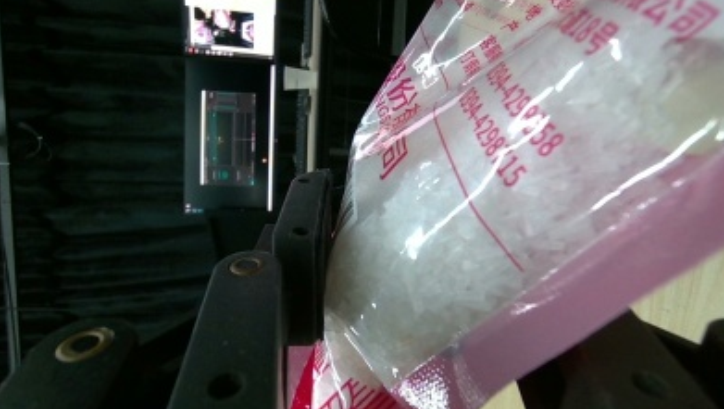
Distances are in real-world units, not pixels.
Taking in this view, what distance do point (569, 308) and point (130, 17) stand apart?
2.315 meters

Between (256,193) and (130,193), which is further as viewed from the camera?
(130,193)

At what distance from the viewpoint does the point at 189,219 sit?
206.3cm

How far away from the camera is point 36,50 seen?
6.040ft

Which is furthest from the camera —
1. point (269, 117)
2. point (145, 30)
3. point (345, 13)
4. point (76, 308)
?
point (76, 308)

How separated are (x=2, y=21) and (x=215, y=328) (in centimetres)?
251.9

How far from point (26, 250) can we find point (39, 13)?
1131mm

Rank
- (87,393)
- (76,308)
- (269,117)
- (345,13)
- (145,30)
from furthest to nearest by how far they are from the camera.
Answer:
1. (76,308)
2. (145,30)
3. (269,117)
4. (345,13)
5. (87,393)

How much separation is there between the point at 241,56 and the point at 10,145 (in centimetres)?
125.9

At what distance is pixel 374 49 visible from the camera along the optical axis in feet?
3.721

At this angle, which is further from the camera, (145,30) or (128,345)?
(145,30)

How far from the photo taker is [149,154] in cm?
198.6

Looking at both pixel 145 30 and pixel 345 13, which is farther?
pixel 145 30

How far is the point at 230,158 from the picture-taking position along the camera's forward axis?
1.696 meters

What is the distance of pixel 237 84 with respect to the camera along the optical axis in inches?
64.79

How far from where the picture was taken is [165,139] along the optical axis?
6.516 ft

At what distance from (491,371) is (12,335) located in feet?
8.959

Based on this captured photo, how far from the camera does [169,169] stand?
2011mm

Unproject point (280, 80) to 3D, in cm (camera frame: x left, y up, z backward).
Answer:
(34.0, 51.7, -167.2)

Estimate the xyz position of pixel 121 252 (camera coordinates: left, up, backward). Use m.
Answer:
(1.234, -0.247, -2.039)

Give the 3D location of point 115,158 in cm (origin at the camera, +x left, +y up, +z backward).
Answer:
(121.8, 22.9, -196.7)

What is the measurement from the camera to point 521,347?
0.061 m

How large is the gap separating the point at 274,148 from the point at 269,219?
309mm
